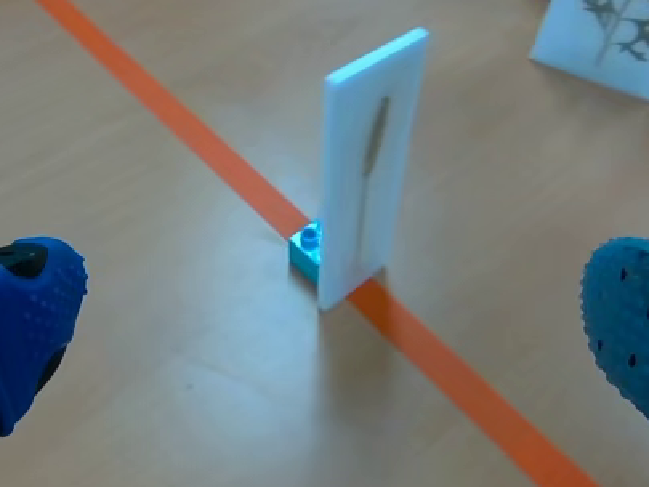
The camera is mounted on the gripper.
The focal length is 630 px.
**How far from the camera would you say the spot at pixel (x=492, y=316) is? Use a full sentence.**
Looking through the camera, the spot at pixel (x=492, y=316) is about 329 millimeters away.

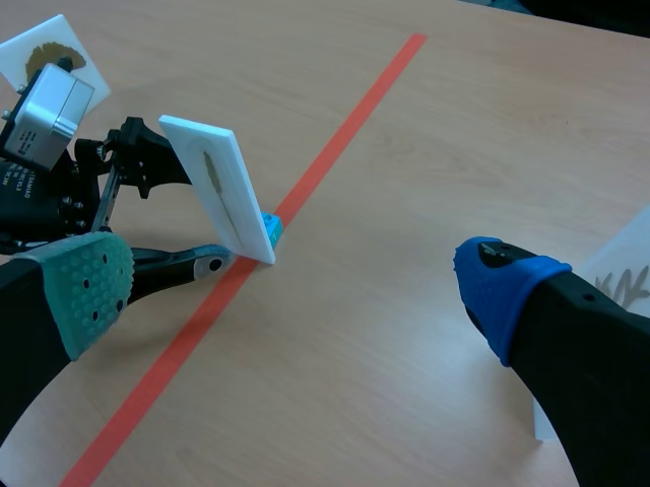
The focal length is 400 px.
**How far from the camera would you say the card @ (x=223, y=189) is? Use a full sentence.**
Looking through the camera, the card @ (x=223, y=189) is about 274 millimeters away.

